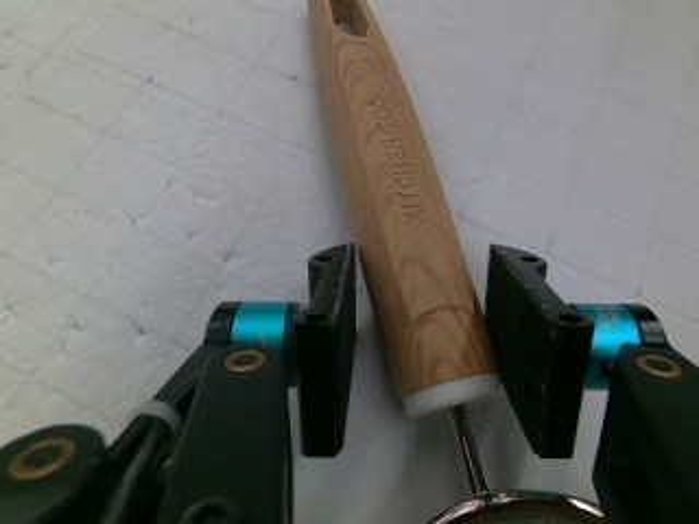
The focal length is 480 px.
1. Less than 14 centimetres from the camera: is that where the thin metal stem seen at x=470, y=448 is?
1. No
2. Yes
2
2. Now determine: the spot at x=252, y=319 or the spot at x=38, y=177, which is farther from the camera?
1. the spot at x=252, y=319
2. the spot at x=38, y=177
2
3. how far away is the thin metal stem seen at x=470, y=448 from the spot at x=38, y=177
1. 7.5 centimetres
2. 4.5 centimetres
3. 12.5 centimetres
3
